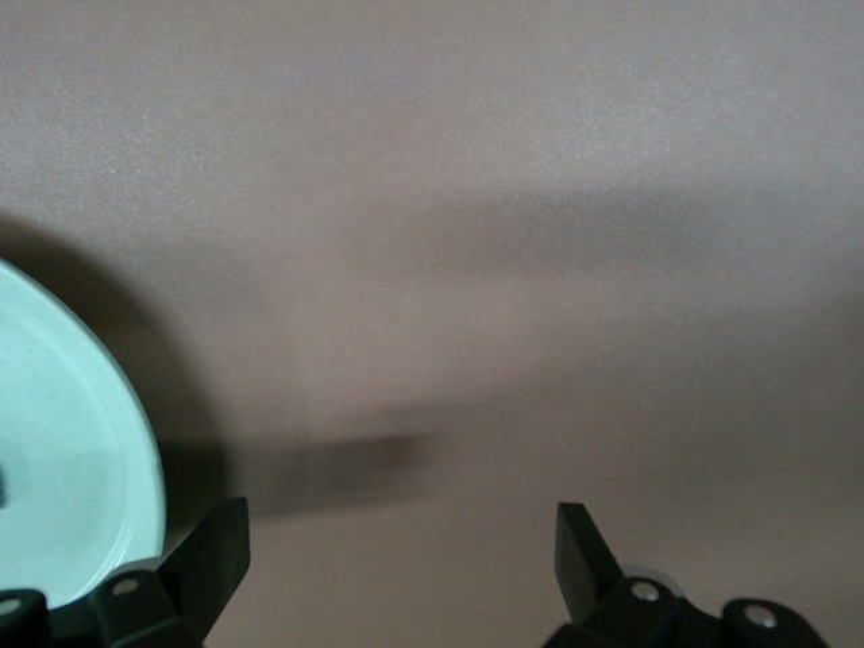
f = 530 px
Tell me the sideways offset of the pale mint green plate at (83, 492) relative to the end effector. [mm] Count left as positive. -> 125
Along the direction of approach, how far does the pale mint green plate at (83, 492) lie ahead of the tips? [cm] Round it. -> 3
